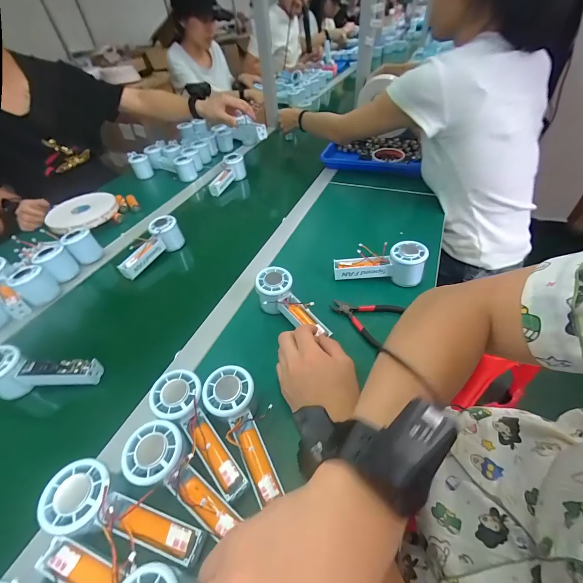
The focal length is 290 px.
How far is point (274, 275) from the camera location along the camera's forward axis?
1.493 ft

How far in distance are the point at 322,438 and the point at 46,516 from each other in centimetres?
25.5

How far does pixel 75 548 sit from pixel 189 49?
165.4 centimetres

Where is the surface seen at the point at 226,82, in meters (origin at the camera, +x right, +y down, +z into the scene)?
(-0.311, -1.005, 1.383)

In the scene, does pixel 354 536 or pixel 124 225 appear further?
pixel 124 225

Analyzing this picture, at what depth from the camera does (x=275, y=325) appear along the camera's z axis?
46.2 cm

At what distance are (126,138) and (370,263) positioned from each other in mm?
1754

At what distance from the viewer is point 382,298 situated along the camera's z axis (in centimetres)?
72.3

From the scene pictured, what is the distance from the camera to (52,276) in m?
0.544

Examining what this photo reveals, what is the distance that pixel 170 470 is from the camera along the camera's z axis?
280 millimetres

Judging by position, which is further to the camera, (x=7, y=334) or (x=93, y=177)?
(x=93, y=177)

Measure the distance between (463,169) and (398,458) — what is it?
0.598 m

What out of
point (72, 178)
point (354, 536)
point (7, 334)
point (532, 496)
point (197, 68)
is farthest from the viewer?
point (197, 68)

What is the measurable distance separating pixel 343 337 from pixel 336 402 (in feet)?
0.471

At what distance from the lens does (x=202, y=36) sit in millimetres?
1219

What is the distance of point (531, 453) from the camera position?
40.8 centimetres

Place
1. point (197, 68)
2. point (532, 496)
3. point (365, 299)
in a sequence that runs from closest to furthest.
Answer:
point (532, 496) → point (365, 299) → point (197, 68)

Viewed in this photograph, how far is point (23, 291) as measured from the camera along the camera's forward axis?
50.1 centimetres

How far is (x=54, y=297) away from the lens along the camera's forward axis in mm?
545

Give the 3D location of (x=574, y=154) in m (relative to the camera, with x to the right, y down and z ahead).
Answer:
(1.326, -0.641, 1.346)

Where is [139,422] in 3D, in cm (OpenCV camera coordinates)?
(-18.9, 16.3, 35.8)

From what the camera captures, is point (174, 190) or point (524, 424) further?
point (174, 190)

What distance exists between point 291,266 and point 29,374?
54.5 cm
